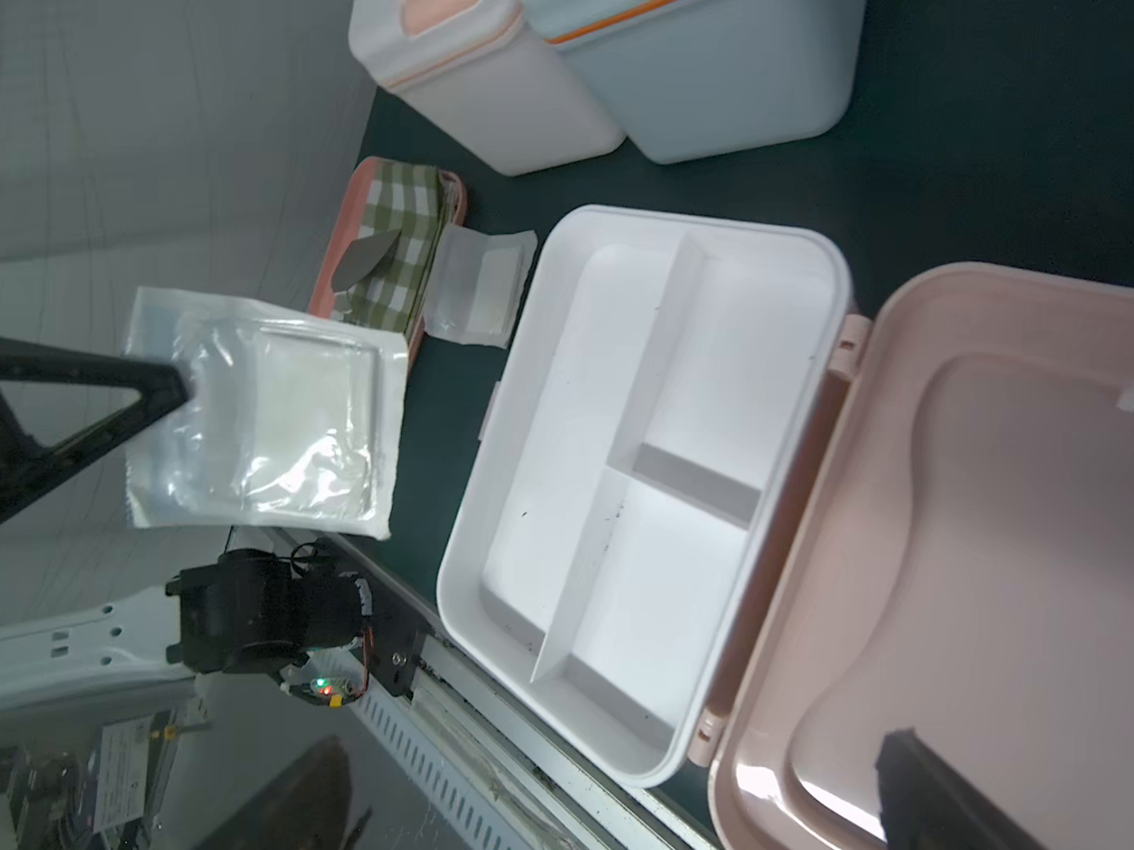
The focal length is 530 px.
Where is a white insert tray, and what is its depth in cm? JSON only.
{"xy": [682, 319], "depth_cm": 25.7}
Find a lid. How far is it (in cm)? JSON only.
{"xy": [412, 37], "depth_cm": 33.7}
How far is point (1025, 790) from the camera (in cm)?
17.7
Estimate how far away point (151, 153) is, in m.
0.55
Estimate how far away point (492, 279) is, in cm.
48.5
